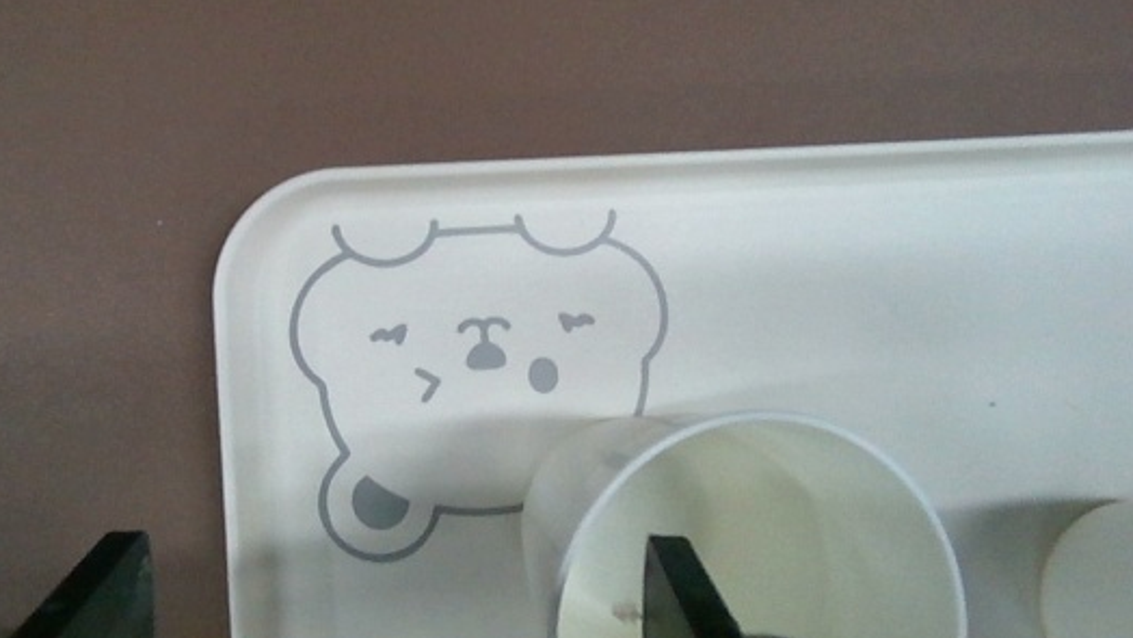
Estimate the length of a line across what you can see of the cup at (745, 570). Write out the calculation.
Physical size ≈ 8.5 cm
Edges: (544, 610), (942, 531)
Size in pixels = √((942 - 544)² + (610 - 531)²) = 406 px
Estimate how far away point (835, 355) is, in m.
0.24
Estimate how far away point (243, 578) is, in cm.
21.8
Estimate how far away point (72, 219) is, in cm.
22.4
